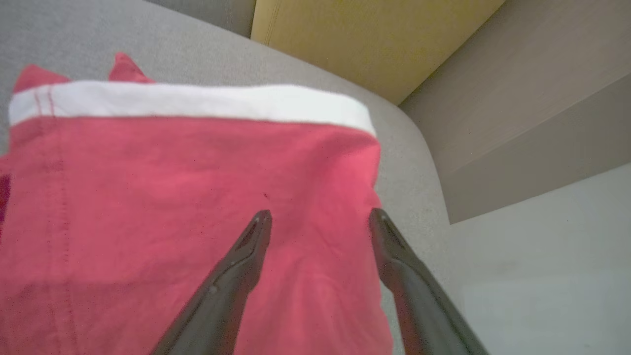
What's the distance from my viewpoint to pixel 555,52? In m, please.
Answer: 0.27 meters.
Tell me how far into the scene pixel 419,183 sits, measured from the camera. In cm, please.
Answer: Its depth is about 34 centimeters.
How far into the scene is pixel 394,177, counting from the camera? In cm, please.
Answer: Close to 31 centimeters.
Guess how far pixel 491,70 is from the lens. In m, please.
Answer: Looks like 0.34 meters.
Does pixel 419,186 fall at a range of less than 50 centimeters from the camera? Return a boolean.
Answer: True
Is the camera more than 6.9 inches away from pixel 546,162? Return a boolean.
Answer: True
